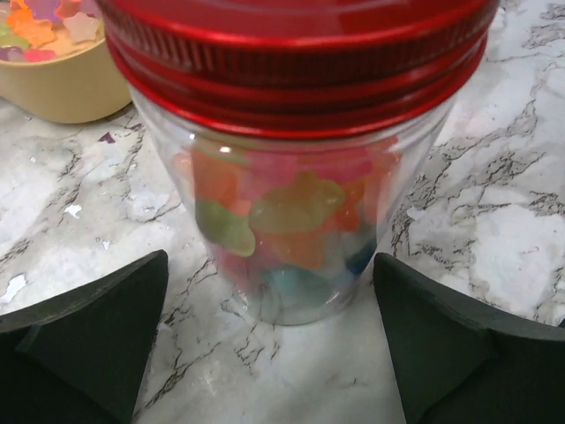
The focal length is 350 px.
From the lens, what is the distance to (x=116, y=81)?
179mm

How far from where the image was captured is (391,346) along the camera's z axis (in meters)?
0.123

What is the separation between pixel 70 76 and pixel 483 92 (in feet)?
0.746

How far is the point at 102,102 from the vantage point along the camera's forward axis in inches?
7.17

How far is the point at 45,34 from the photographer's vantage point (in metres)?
0.220

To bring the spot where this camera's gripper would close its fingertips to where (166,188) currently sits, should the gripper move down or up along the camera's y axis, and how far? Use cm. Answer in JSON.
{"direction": "up", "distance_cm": 3.3}

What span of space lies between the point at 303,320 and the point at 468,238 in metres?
0.087

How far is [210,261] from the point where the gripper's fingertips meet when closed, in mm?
27

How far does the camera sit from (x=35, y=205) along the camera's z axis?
169 mm

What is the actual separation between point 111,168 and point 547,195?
22.4 centimetres

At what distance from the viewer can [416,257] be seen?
0.156m

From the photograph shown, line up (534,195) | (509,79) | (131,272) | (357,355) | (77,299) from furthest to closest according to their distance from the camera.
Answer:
(509,79), (534,195), (357,355), (131,272), (77,299)

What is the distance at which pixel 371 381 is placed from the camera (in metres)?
0.131

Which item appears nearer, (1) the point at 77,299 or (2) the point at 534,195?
(1) the point at 77,299

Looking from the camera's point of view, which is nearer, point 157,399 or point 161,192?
point 157,399

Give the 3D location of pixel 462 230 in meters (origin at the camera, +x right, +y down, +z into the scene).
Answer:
(0.084, 0.007, 0.163)

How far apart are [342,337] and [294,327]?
0.020m

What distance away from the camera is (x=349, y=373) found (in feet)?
0.436

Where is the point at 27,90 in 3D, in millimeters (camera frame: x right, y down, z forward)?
(-124, -60, 164)

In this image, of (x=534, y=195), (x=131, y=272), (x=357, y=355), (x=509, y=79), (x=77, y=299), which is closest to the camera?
(x=77, y=299)

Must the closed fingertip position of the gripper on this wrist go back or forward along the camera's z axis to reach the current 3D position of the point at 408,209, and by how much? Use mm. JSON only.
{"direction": "forward", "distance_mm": 19}

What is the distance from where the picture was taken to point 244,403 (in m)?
0.128

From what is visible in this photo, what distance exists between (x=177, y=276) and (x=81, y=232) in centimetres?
5.3

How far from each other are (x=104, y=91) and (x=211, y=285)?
0.116 m

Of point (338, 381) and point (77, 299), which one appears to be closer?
point (77, 299)

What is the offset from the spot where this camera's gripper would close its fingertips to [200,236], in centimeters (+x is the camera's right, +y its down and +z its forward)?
(-3.3, -1.0, 1.2)

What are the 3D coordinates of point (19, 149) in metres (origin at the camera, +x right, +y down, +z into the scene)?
(-0.145, -0.036, 0.186)
